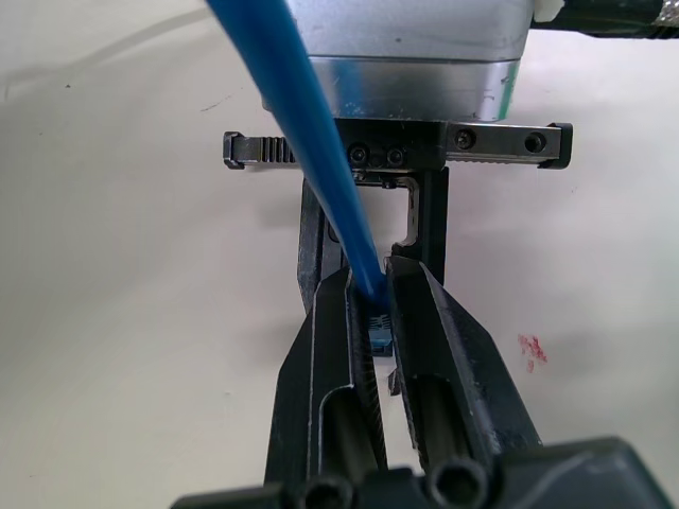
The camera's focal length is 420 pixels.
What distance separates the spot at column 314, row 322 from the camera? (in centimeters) 7.6 cm
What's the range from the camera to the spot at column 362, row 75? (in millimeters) 82 mm
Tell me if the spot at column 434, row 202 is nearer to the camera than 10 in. Yes
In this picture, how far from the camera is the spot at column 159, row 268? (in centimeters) 15.2 cm
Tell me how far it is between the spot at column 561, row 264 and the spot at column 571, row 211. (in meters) 0.020 m
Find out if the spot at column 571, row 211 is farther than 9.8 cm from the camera Yes
